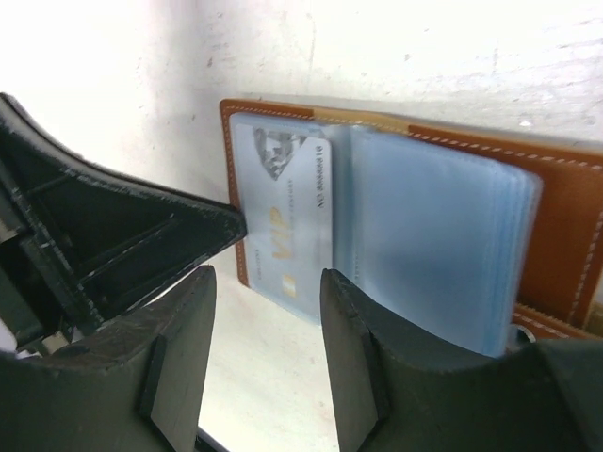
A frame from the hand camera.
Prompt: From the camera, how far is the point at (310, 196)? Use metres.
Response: Roughly 0.167 m.

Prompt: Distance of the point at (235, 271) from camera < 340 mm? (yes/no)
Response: Yes.

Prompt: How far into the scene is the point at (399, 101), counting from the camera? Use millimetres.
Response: Roughly 146 mm.

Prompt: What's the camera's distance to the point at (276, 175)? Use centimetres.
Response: Roughly 17.7 cm.

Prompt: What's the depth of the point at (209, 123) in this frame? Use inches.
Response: Roughly 8.5 in.

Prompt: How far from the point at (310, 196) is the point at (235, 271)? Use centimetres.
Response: Roughly 9.6 cm.

